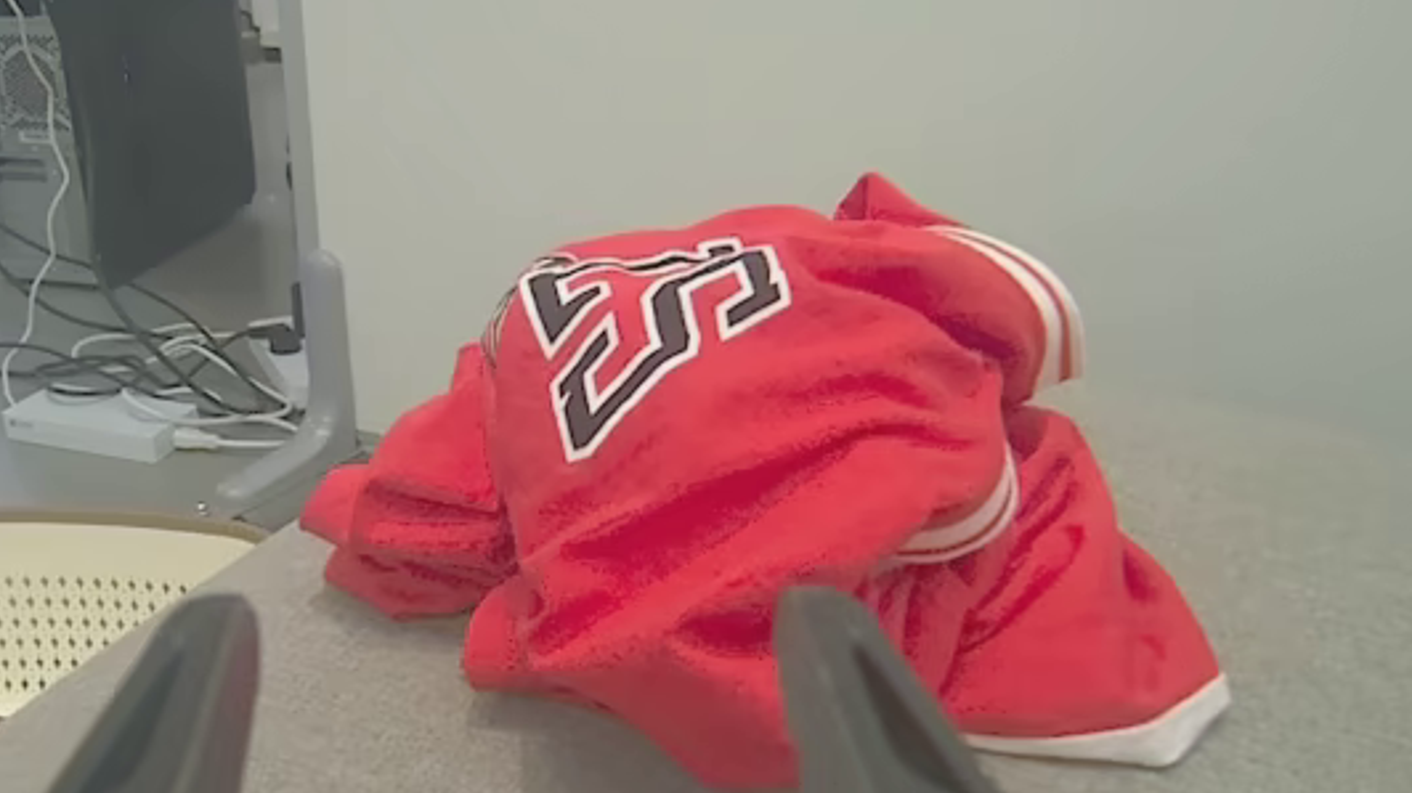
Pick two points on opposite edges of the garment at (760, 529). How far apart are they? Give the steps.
True size ≈ 19.7 cm
Edges: (396, 615), (1089, 453)
Size in pixels = √((1089 − 396)² + (615 − 453)²) = 712 px
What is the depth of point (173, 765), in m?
0.085
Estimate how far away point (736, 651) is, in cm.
26.0
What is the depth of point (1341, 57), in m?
0.670
